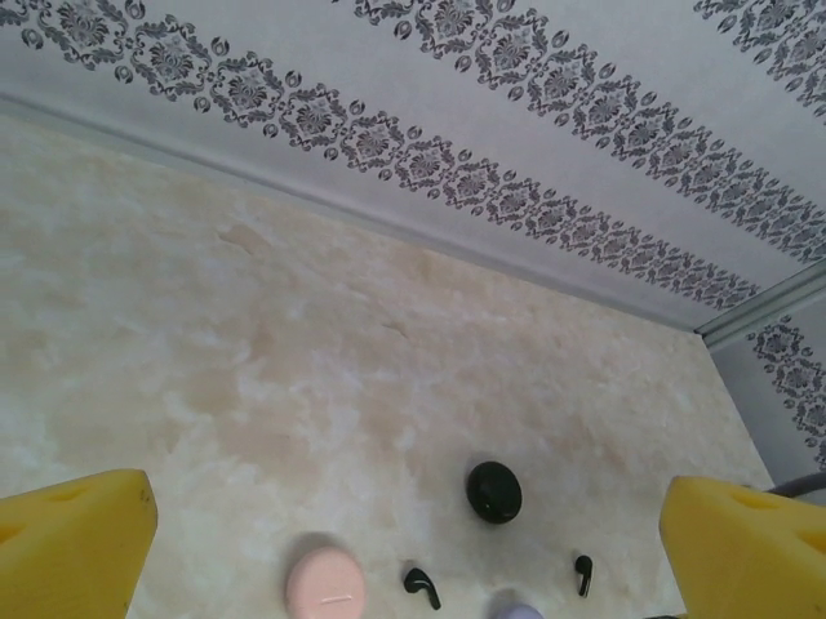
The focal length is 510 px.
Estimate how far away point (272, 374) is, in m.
0.377
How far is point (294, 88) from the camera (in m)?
0.425
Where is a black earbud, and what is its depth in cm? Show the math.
Position in the image: (417, 580)
Opposite edges: (406, 575), (438, 596)
Size in pixels = √((438 − 406)² + (596 − 575)²) = 38 px
True size ≈ 2.7 cm
Distance = focal length × true size ÷ size in pixels = 510 × 2.7 ÷ 38 = 36.2 cm
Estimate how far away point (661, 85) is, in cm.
46.4
